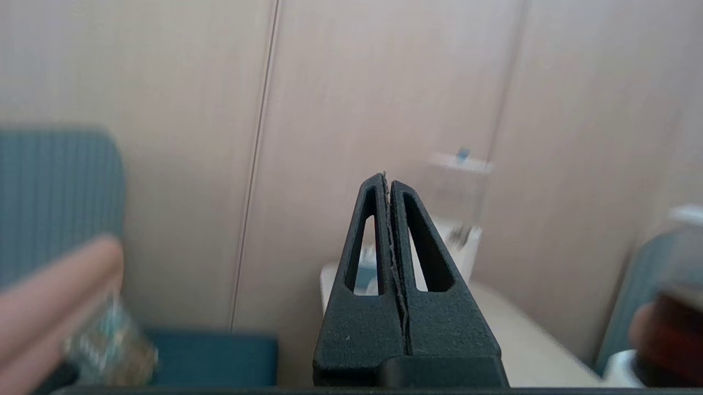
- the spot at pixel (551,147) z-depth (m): 1.37
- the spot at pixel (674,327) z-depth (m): 0.38
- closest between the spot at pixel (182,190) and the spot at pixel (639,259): spot at pixel (182,190)
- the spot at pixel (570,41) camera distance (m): 1.27
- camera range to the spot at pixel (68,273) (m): 0.84
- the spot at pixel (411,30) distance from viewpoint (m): 1.21
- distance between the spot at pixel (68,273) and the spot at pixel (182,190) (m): 0.46
